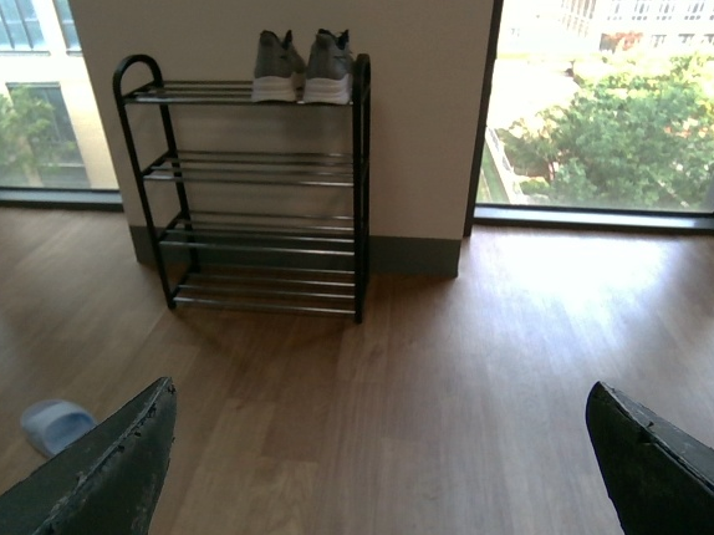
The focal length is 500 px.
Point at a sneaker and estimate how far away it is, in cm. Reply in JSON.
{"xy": [279, 81], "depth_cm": 92.9}
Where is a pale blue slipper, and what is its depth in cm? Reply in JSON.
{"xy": [51, 423], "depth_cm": 95.0}
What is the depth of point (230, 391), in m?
0.990
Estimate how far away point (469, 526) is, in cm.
73.6
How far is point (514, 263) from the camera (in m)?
1.352
